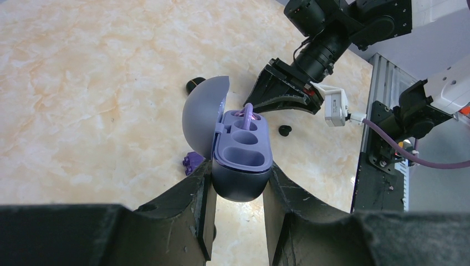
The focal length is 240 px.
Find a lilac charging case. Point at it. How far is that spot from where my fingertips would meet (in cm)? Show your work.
Where the fingertips would meet: pixel (238, 164), depth ≈ 14.9 cm
Lilac charging case: pixel (237, 147), depth ≈ 10.9 cm
Ahead = object depth - fingertip depth = 10.9 - 14.9 = -4.0 cm
Right of the fingertips ≈ -0.1 cm
Down from the fingertips ≈ -1.3 cm
Distance = sqrt(ahead^2 + right^2 + down^2) = sqrt((-4.0)^2 + (-0.1)^2 + (-1.3)^2) = 4.2 cm
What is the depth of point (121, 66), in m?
0.41
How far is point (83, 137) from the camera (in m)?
0.34
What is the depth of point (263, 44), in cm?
57.5
